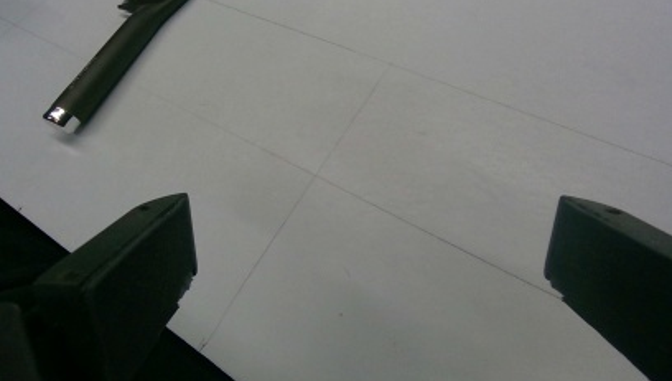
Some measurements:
Give the depth of point (116, 142) relative to the camera. Use cm. Number only. -> 23.5
Of the handle seen at (111, 65) and point (430, 276), which lies nearer to the camera? -> point (430, 276)
How much distance lies between point (10, 83) and the handle seen at (111, 65), point to point in cm? Number only. -> 9.5
